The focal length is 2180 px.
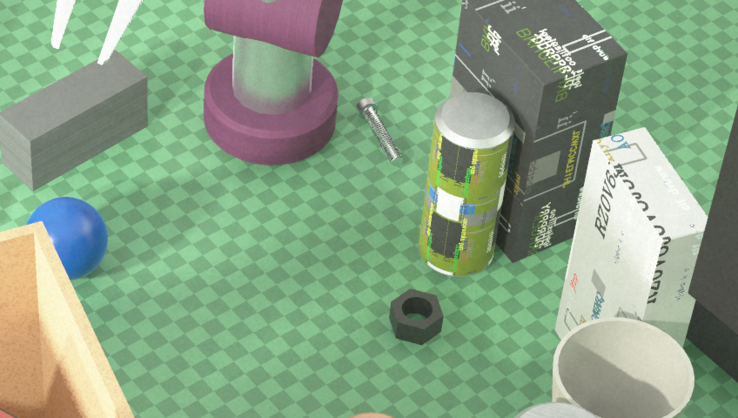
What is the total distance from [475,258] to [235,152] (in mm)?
199

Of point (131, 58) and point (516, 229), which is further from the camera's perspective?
point (131, 58)

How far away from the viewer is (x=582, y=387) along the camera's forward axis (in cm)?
138.3

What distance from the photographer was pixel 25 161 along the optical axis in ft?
5.026

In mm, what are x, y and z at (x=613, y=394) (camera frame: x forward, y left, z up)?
(1391, -155, -118)

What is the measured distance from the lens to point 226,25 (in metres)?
1.508

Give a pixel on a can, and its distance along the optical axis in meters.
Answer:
(466, 183), 1.446 meters

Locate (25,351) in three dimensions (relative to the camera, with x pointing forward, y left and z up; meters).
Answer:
(1.292, 0.203, -0.084)

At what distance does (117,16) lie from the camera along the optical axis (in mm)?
1125

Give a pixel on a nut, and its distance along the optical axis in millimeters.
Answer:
(419, 306), 1488 millimeters

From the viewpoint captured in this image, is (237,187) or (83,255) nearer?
(83,255)

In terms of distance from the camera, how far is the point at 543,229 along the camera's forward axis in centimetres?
152.3

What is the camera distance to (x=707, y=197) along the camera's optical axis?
159.0 cm

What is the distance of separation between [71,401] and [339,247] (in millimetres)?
328

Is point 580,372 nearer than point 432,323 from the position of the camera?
Yes

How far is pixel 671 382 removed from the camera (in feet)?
4.436

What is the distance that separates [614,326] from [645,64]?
383mm

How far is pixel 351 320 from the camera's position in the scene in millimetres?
1485

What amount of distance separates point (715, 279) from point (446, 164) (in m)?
0.221
